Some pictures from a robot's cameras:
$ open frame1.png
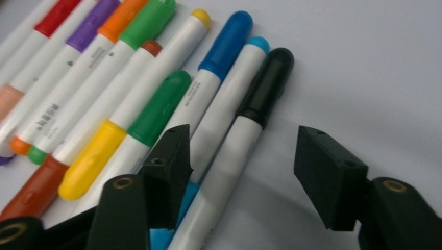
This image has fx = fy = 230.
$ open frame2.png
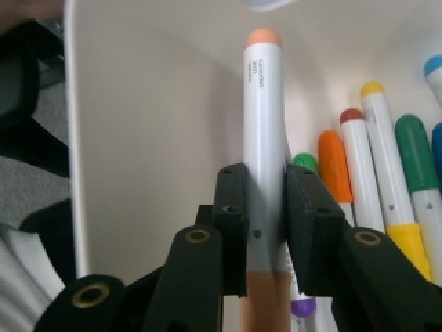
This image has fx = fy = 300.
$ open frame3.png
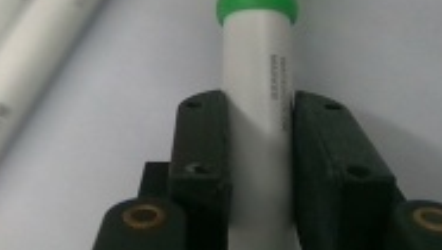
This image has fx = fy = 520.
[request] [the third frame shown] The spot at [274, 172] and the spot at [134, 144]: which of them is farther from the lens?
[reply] spot at [134, 144]
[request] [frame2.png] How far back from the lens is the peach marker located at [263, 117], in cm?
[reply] 9.7
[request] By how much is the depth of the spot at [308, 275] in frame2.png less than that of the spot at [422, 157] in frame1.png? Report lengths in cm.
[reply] 3.7
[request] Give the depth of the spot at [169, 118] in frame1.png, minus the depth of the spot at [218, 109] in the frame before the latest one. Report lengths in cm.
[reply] -4.8
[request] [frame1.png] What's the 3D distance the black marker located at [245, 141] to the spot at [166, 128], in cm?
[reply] 4.4
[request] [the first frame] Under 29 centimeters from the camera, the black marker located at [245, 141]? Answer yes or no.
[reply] yes
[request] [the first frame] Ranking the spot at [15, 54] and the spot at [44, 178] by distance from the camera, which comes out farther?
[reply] spot at [15, 54]
